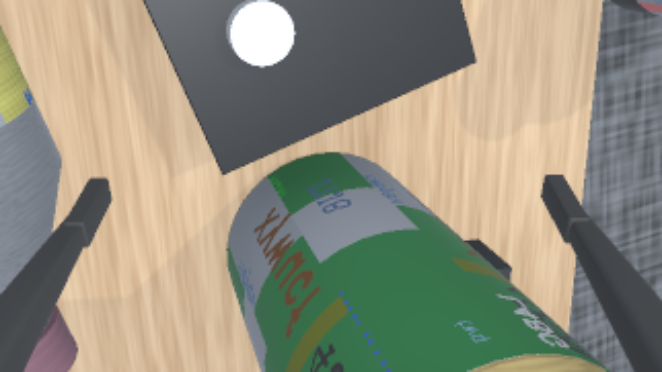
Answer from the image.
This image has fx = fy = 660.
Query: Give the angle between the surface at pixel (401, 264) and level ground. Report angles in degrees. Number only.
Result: 90
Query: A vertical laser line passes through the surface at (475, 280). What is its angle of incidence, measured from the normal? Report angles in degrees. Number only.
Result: 90
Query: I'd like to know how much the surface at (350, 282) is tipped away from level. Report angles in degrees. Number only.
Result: 90
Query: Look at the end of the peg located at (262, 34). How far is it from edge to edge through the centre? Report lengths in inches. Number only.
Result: 0.6
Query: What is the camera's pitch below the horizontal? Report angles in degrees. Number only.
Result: 62
